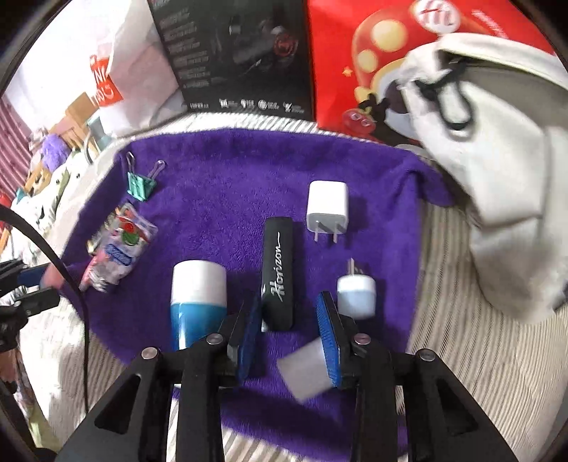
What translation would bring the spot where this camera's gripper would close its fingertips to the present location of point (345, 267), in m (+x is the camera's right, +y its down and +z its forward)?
(0.038, -0.019, 0.015)

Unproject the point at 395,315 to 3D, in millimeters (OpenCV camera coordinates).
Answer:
(58, 40, 104)

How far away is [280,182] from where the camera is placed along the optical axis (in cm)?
18.4

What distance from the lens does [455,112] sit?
73 millimetres

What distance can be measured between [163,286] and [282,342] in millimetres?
104

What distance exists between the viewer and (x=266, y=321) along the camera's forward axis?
126 mm

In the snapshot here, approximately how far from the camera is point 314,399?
10.5 cm

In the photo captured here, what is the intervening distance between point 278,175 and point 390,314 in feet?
0.468

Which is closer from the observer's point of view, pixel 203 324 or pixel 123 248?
pixel 203 324

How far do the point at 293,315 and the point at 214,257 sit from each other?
0.246ft

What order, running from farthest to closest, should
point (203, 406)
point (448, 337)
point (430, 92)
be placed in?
point (448, 337), point (430, 92), point (203, 406)

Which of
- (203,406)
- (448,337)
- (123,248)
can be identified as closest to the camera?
(203,406)

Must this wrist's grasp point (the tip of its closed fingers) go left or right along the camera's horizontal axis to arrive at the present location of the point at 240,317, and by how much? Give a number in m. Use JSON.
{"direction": "left", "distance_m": 0.022}

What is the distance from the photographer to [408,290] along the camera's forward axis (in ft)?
0.342

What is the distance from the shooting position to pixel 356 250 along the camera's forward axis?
0.149 m

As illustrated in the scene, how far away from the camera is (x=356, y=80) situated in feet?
0.480

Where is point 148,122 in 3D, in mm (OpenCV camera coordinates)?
(-231, -198, 266)

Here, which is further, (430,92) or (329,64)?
(329,64)

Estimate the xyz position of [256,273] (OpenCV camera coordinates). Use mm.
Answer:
(-22, 22, 150)

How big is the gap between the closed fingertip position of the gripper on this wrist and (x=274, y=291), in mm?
12

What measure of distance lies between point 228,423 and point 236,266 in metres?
0.111

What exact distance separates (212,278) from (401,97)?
0.658 ft

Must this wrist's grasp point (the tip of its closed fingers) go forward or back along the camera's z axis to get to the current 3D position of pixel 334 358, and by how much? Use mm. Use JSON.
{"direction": "back", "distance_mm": 56}

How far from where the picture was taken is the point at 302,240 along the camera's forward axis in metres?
0.157

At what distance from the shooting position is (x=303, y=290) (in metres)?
0.141

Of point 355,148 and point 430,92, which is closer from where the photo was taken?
point 430,92

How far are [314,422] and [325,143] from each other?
198 mm
